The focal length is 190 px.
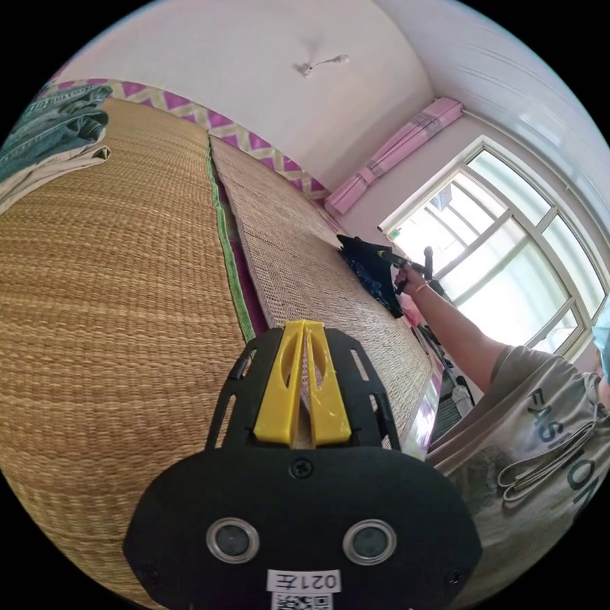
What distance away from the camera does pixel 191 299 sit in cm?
40.3

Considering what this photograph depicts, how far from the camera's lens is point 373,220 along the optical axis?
3849mm

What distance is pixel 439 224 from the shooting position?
10.471ft

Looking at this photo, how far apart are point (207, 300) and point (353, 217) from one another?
4391 millimetres

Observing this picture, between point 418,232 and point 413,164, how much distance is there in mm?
1539

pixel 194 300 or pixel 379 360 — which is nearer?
pixel 194 300

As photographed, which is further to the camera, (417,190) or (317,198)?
(317,198)

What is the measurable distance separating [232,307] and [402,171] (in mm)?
4618

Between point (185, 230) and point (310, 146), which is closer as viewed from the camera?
point (185, 230)

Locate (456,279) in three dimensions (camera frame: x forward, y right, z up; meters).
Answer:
(2.885, 2.758, 0.518)

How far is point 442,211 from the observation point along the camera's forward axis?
315.4cm

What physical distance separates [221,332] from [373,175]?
465.2cm

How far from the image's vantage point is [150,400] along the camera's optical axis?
220mm

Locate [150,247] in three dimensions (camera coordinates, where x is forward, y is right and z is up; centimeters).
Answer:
(38.8, -38.7, 15.1)

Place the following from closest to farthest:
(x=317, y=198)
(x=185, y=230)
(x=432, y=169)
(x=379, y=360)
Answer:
1. (x=185, y=230)
2. (x=379, y=360)
3. (x=432, y=169)
4. (x=317, y=198)

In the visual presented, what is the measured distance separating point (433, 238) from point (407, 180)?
133.6 centimetres

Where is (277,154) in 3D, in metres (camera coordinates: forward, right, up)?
(3.168, -0.552, 2.976)

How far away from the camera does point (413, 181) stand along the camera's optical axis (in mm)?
3172

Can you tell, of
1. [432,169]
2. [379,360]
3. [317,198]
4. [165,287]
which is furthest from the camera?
[317,198]

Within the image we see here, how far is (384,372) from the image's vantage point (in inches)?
32.67

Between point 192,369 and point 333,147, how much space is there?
478.1 centimetres

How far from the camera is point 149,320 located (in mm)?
299

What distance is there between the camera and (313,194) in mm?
4236
